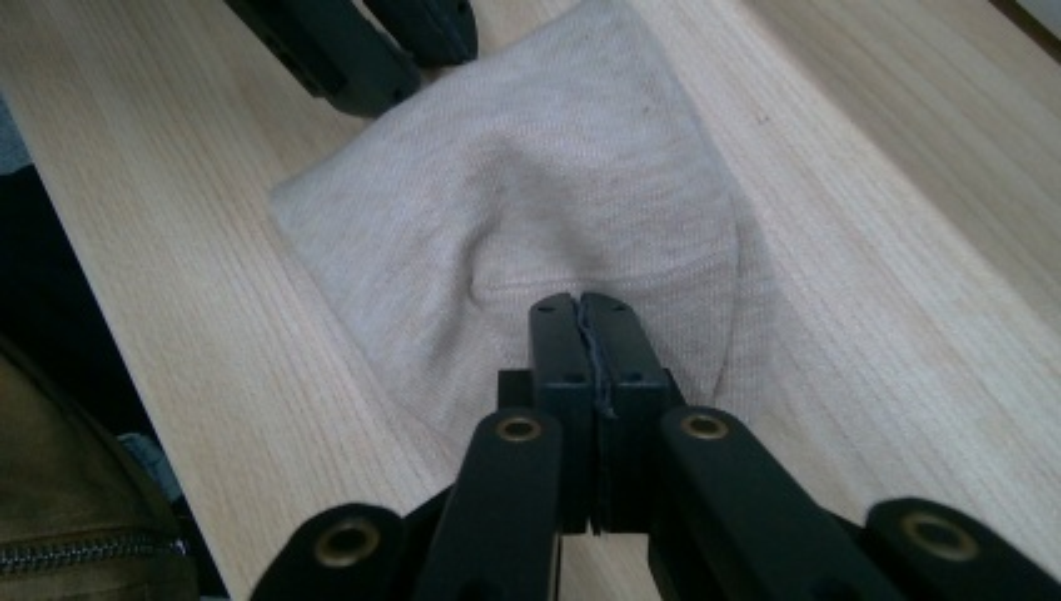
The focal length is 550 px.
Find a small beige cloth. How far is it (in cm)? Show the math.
Location: (536, 184)
Opposite edges: (376, 374), (728, 173)
Size in the image = sqrt((728 - 376)**2 + (374 - 173)**2) = 405 px
Physical size ~ 7.8 cm
Distance = focal length * physical size / size in the image = 550 * 7.8 / 405 = 10.6 cm
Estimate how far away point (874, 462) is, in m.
0.110
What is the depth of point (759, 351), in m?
0.114
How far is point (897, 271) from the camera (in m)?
0.118
